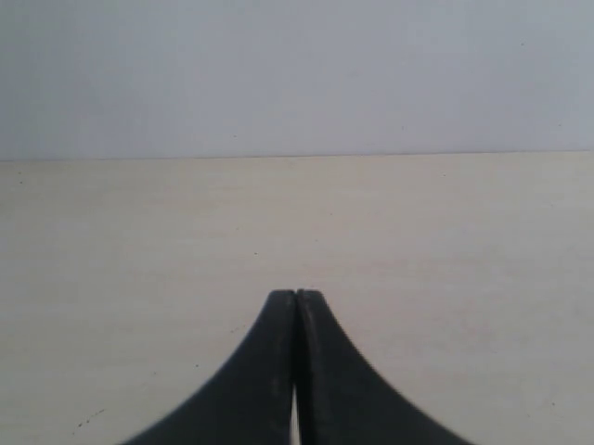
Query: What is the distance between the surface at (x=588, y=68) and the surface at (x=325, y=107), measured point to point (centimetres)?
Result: 38.7 cm.
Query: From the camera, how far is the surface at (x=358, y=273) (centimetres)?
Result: 45.1 cm.
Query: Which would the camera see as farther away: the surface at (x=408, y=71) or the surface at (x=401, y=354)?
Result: The surface at (x=408, y=71).
